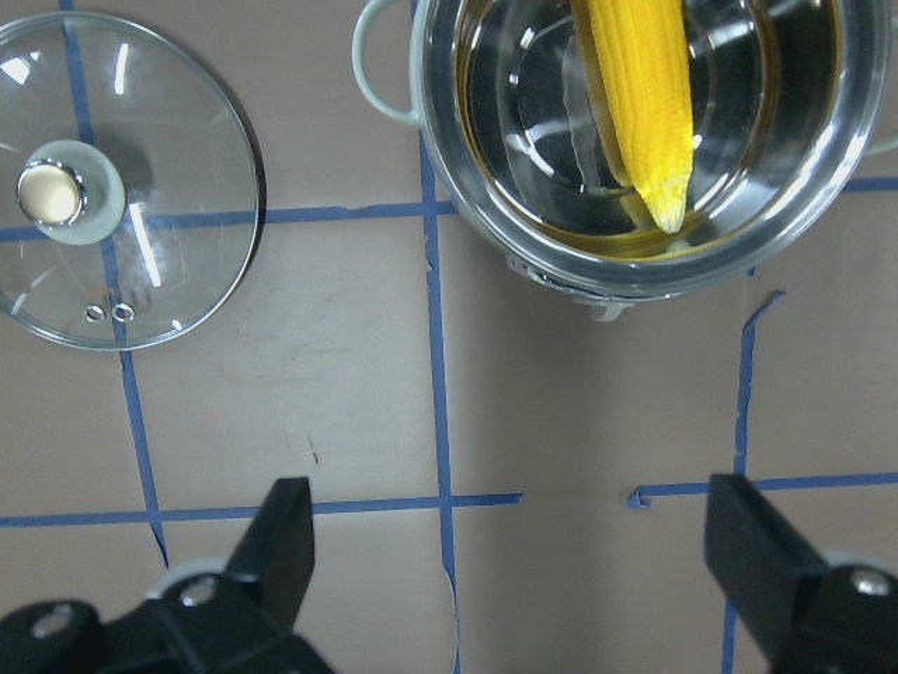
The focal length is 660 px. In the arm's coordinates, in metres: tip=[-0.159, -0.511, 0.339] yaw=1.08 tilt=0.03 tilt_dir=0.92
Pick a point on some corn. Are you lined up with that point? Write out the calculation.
Corn: at (634, 38)
Where the gripper would land: (470, 290)
Gap right in the image ≈ 0.095 m
Gap up in the image ≈ 0.156 m
Image right, in the arm's axes = (cos(yaw), sin(yaw)) = (cos(1.08), sin(1.08)) = (0.471, 0.882)
Image up, in the arm's axes = (-sin(yaw), cos(yaw)) = (-0.882, 0.471)
Move = gap right × image right + gap up × image up = 0.095 × (0.471, 0.882) + 0.156 × (-0.882, 0.471) = (-0.093, 0.157) m
Goal = tip + move = (-0.159, -0.511) + (-0.093, 0.157) = (-0.252, -0.354) m
Length of the move = √((-0.093)² + 0.157²) = 0.182 m
Lined up (within 0.02 m)? 0.182 ≥ 0.02, so no
